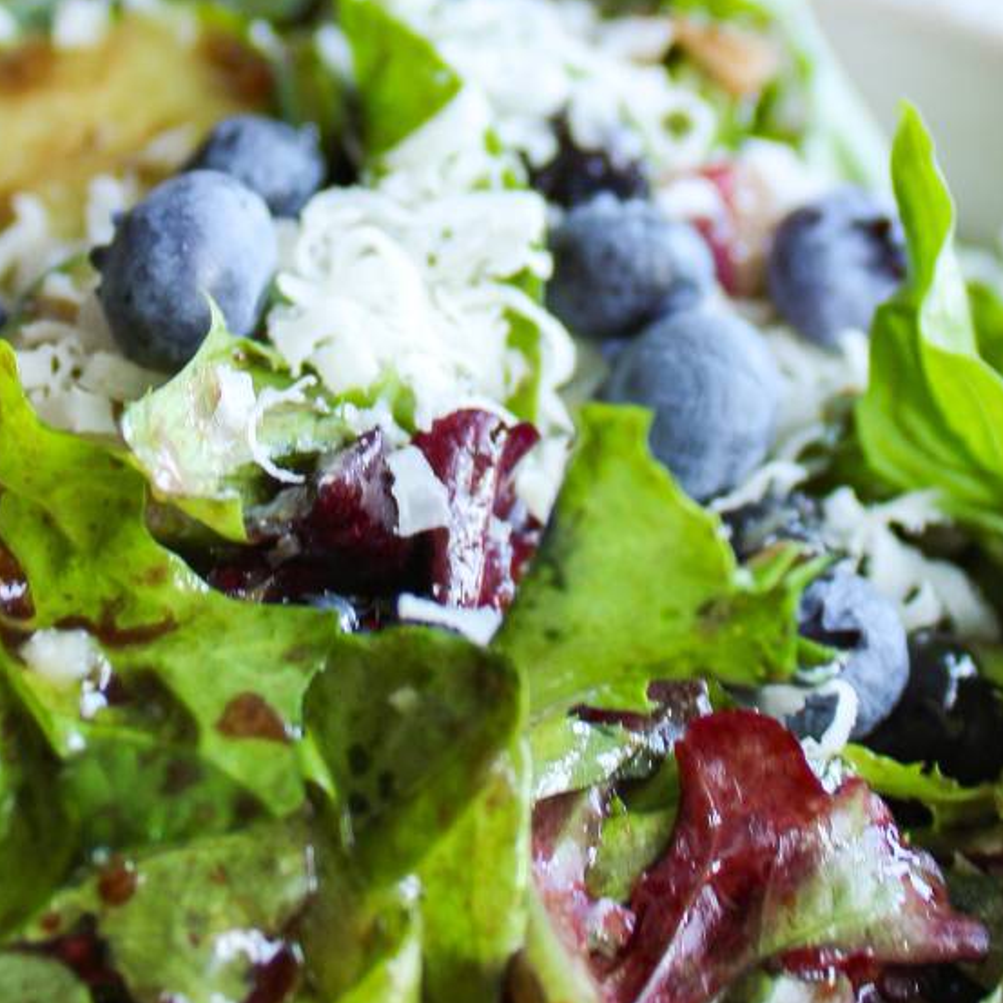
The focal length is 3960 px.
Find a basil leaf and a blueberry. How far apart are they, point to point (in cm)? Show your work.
Basil leaf: at (964, 396), depth ≈ 32.0 cm
Blueberry: at (187, 267), depth ≈ 31.1 cm
Offset in the image plane ≈ 6.3 cm
Depth offset = 32.0 - 31.1 = 0.9 cm
Straight-line distance = √(offset in the image plane² + depth offset²) = √(6.3² + 0.9²) = 6.4 cm
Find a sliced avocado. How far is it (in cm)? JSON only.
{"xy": [62, 115], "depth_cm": 35.9}
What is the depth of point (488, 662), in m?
0.28
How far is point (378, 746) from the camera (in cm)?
28.6
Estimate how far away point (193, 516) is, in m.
0.29
